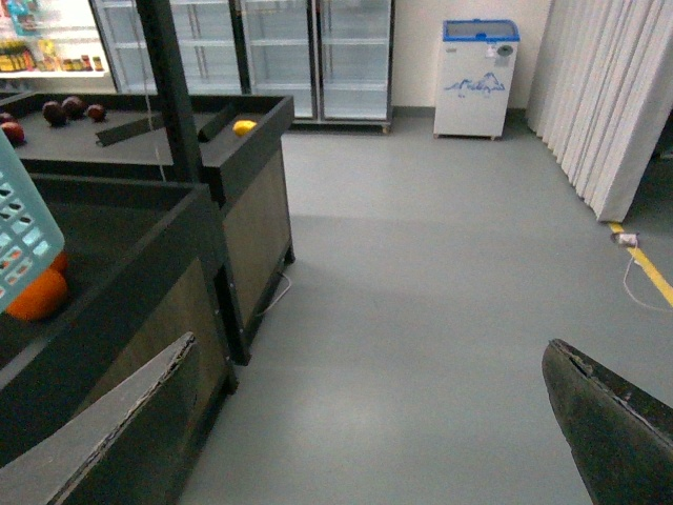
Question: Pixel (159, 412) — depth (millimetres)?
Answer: Pixel (159, 412) sits about 80 mm away.

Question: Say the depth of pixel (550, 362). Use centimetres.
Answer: Pixel (550, 362) sits about 9.7 cm away.

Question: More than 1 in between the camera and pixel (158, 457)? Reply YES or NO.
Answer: YES.

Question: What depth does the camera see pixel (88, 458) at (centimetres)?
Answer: Roughly 6.3 cm.

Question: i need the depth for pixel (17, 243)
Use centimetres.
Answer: The camera is 37.2 cm from pixel (17, 243).

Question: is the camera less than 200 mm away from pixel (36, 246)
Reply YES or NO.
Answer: NO.

